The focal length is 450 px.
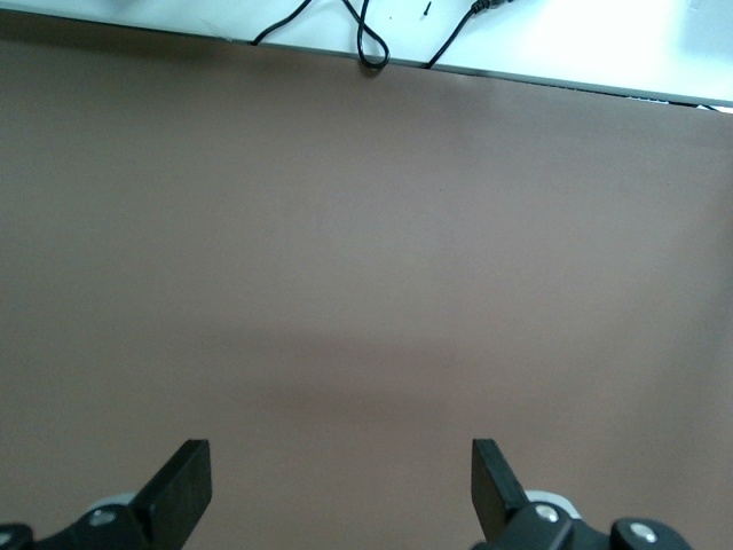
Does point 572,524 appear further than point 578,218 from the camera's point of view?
No

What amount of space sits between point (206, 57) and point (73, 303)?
354mm

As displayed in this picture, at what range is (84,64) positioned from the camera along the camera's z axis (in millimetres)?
552

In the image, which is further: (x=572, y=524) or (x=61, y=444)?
(x=61, y=444)

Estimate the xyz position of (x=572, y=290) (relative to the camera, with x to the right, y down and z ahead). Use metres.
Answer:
(0.260, 0.013, 0.568)

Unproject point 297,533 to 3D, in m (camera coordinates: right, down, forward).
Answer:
(-0.095, 0.331, 0.575)

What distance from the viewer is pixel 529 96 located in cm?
56.0

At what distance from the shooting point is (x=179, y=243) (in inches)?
22.08

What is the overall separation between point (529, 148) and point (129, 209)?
0.513 meters

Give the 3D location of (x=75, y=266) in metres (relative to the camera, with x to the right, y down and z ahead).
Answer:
(-0.376, -0.017, 0.560)

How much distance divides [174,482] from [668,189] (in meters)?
0.646

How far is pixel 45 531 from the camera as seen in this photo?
1.873ft

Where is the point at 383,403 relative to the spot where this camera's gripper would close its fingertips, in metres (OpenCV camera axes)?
(0.027, 0.097, 0.406)

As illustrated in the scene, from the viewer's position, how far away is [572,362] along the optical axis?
572mm

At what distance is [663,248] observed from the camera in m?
0.568

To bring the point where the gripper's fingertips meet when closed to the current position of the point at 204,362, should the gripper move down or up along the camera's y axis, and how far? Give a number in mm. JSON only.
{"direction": "down", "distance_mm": 44}

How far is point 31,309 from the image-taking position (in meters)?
0.562

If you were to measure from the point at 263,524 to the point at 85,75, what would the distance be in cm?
61.6

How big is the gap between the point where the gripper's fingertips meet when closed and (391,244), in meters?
0.415

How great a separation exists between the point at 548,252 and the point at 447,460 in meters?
0.297

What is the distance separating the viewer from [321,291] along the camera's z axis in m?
0.565

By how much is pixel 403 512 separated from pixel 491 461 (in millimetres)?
510

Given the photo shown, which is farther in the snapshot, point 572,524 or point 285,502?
point 285,502

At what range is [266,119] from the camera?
21.92 inches

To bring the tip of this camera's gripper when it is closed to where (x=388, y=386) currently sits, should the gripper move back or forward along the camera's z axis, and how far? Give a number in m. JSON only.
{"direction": "forward", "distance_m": 0.406}
